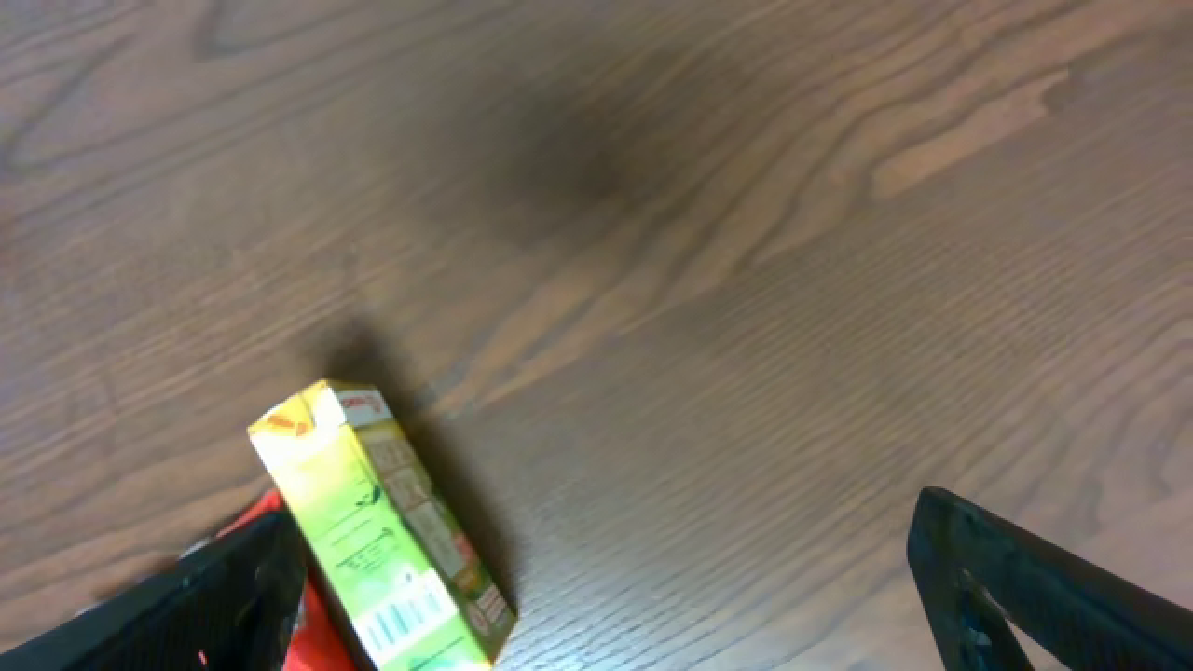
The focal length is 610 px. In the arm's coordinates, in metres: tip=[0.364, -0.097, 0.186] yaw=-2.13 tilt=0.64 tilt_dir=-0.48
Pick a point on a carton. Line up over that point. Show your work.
Carton: pixel (383, 532)
Where the gripper would land: (616, 493)
Error right in the picture ≈ -0.089 m
Error up in the picture ≈ -0.014 m
Picture right, in the arm's axes = (cos(yaw), sin(yaw)) = (cos(-2.13), sin(-2.13)) = (-0.531, -0.848)
Picture up, in the arm's axes = (-sin(yaw), cos(yaw)) = (0.848, -0.531)
Move = error right × picture right + error up × picture up = -0.089 × (-0.531, -0.848) + (-0.014) × (0.848, -0.531) = (0.035, 0.083) m
New position = tip + move = (0.364, -0.097) + (0.035, 0.083) = (0.399, -0.014) m
Distance to move = √(0.035² + 0.083²) = 0.090 m
Lined up already (within 0.02 m)? 0.090 ≥ 0.02, so no
